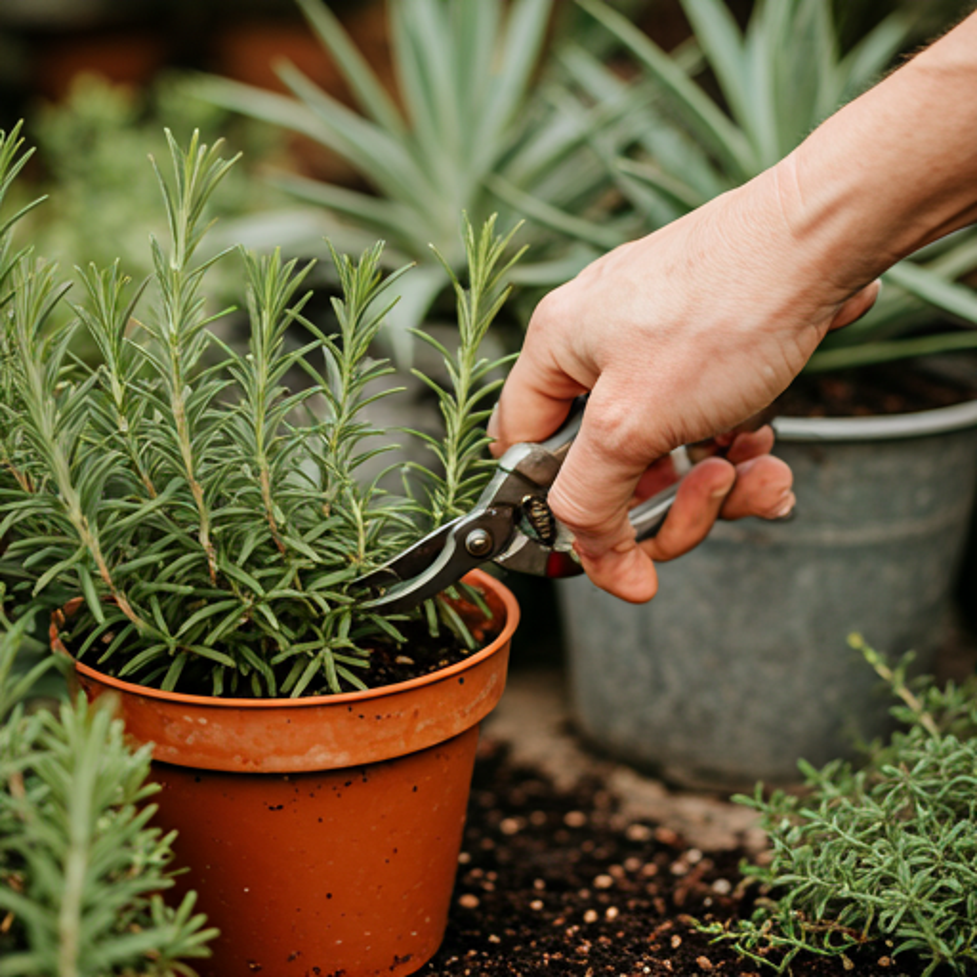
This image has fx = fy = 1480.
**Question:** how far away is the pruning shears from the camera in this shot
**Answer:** Close to 59.0 cm.

